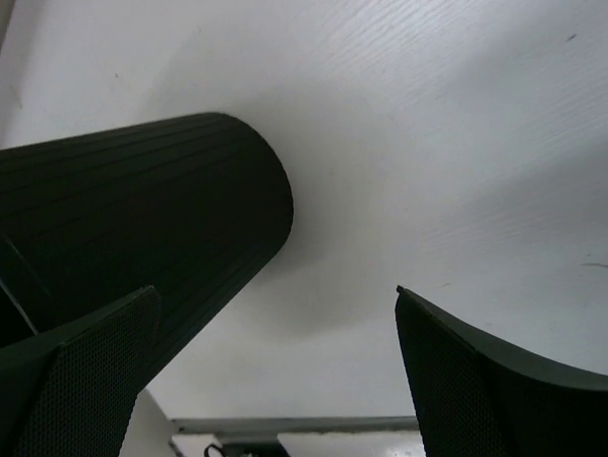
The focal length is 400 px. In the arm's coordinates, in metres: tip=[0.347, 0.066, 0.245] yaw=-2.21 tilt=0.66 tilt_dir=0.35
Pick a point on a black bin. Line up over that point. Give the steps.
Black bin: pixel (175, 206)
Where the gripper would land: (445, 147)
Error right in the picture: about -0.145 m
Error up in the picture: about -0.030 m
Picture right, in the arm's axes = (cos(yaw), sin(yaw)) = (cos(-2.21), sin(-2.21)) = (-0.597, -0.803)
Picture up, in the arm's axes = (-sin(yaw), cos(yaw)) = (0.803, -0.597)
Move = error right * picture right + error up * picture up = -0.145 * (-0.597, -0.803) + (-0.030) * (0.803, -0.597) = (0.062, 0.134) m
Goal = tip + move = (0.347, 0.066) + (0.062, 0.134) = (0.409, 0.200) m
Distance to move = sqrt(0.062^2 + 0.134^2) = 0.148 m
Lined up before moving (within 0.02 m)? 0.148 >= 0.02, so no
